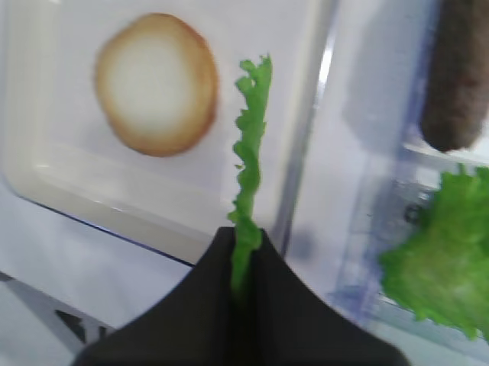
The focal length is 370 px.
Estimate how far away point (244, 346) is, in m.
0.096
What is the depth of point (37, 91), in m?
0.317
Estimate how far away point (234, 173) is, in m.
0.266
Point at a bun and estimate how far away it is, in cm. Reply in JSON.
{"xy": [157, 83], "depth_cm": 25.4}
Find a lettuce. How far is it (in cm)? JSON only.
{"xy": [437, 272], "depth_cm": 17.9}
